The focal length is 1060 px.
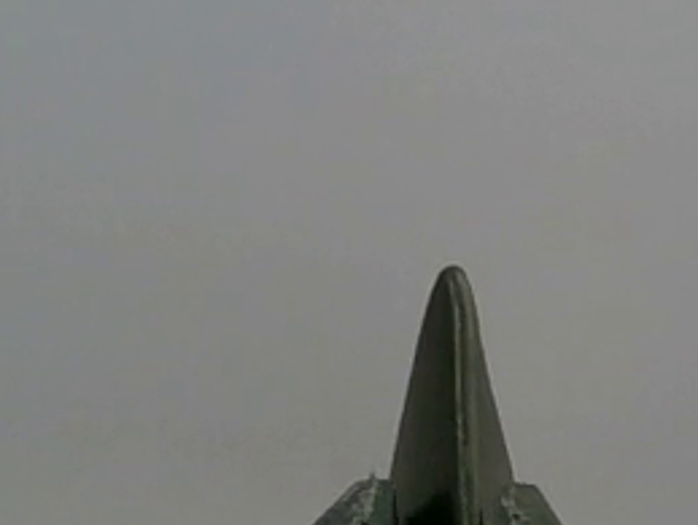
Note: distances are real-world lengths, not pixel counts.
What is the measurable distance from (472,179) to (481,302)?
1.73 inches

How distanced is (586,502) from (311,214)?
0.152m

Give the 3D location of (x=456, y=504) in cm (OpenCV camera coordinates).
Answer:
(1.3, 2.9, 12.6)

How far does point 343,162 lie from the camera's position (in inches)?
14.09

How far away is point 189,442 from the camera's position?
38.2cm

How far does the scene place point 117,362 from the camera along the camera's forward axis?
37.3cm

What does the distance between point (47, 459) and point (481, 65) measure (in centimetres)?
20.2

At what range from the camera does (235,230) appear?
363 mm

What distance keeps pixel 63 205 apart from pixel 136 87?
0.045m

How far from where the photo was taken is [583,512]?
394mm

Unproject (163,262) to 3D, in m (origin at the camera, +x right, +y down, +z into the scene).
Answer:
(-0.061, 0.001, 0.364)

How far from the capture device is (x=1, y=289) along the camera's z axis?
365mm

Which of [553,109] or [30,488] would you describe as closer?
[553,109]

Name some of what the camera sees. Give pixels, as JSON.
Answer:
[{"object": "square green plate", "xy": [448, 380]}]

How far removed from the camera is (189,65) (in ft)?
1.144

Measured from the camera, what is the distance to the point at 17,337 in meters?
0.369
